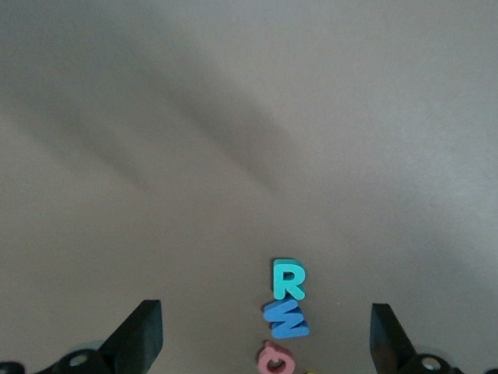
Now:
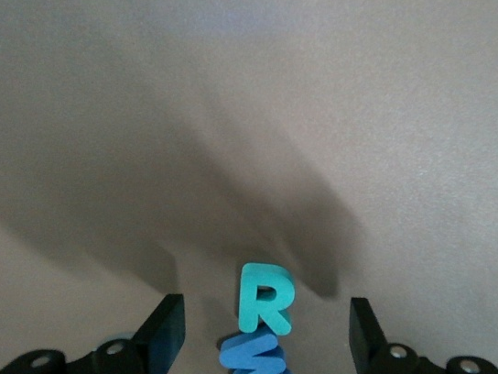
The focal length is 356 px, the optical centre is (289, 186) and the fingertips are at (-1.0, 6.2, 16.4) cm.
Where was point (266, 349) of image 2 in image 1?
[291, 309]
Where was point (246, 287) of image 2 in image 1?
[277, 273]
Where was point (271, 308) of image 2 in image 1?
[292, 284]
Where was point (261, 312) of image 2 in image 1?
[286, 287]
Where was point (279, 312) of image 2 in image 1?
[297, 286]
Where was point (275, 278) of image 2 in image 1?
[293, 267]
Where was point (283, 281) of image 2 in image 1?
[298, 268]
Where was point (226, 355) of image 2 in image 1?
[267, 314]
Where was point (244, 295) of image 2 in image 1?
[276, 278]
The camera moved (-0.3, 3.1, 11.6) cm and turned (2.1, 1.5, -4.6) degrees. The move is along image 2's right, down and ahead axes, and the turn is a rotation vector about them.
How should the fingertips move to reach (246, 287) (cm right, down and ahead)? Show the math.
Same point in image 1: (277, 273)
Lens distortion: small
Without the rotation = (277, 273) rotated by (-2.1, -1.5, 4.6) degrees = (260, 285)
Shift in x = 260 − 246 = 14 px
Pixels from centre = 260 − 289 = -29 px
Depth = (focal length × move right − pixels from centre × move ahead) / shift = (356 × (-0.3) − (-29) × 11.6) / 14 = (-106.8 − (-336.4)) / 14 = 229.6 / 14 = 16.4 cm
Right of the camera = (x − centre x) × depth / focal length = (246 − 289) × 16.4 / 356 = -2.0 cm
Down from the camera = (y − centre y) × depth / focal length = (287 − 186) × 16.4 / 356 = 4.7 cm
Offset = (right, down, depth) − fingertips = (-2.0, 4.7, 16.4) − (-1.0, 6.2, 16.4) = (-1.0, -1.5, 0.0) cm
Would closing now pinch that exact spot? maybe
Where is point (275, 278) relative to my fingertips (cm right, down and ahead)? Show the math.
Same point in image 1: (293, 267)
Lens distortion: small
Without the rotation = (293, 267) rotated by (-2.1, -1.5, 4.6) degrees = (277, 281)
Shift in y = 281 − 278 = 3 px, too small to triangulate
Estimated depth ≈ 15.9 cm
Right of the camera = (x − centre x) × depth / focal length = (275 − 289) × 15.9 / 356 = -0.6 cm
Down from the camera = (y − centre y) × depth / focal length = (278 − 186) × 15.9 / 356 = 4.1 cm
Offset = (right, down, depth) − fingertips = (-0.6, 4.1, 15.9) − (-1.0, 6.2, 16.4) = (0.4, -2.1, -0.5) cm
Would closing now pinch that exact spot? no
